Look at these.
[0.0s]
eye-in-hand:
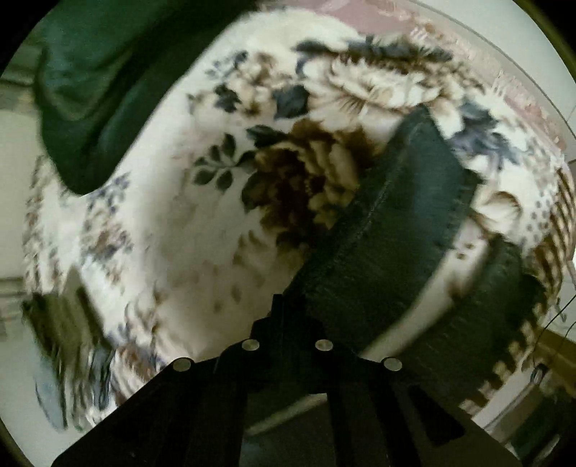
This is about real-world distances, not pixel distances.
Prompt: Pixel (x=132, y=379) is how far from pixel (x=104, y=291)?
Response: ~0.073 m

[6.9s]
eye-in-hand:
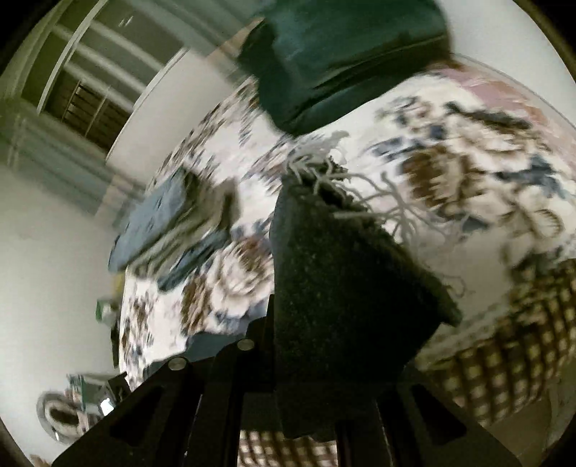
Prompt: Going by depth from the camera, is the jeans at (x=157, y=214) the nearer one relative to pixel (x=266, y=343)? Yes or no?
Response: no

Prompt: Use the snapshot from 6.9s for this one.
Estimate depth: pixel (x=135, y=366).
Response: 0.556 m from the camera.

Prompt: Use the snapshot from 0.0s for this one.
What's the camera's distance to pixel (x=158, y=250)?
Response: 0.115 m, roughly.

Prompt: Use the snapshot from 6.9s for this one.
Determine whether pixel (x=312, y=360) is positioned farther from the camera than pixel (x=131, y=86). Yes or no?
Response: no

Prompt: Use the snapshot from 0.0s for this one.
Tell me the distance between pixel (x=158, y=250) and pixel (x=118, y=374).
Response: They're about 0.131 m apart.

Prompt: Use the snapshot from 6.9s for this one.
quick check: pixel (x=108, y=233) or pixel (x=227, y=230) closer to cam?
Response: Pixel (x=227, y=230) is the nearer one.

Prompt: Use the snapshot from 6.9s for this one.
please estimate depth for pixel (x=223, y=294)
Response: Looks like 0.435 m.

